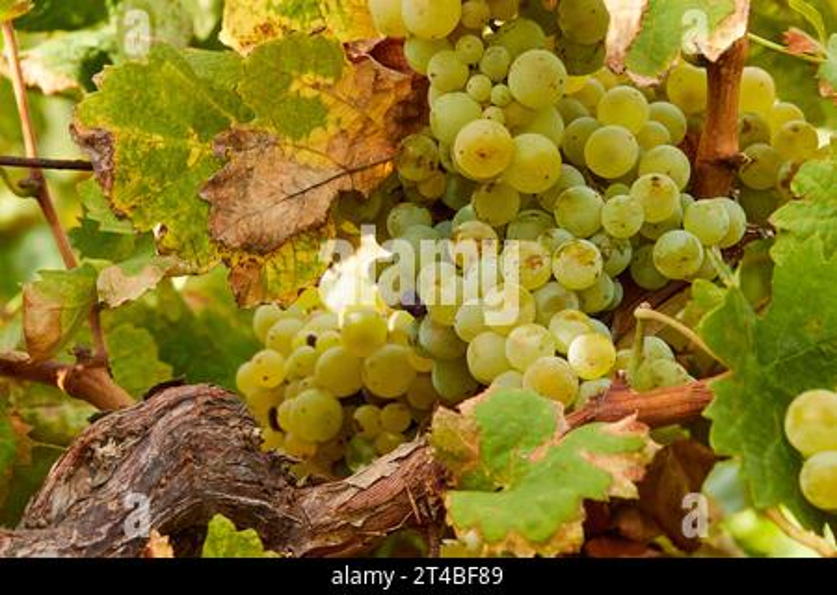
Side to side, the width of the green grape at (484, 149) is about 1.5 cm.
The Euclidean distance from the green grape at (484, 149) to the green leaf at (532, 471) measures 9.9 cm.
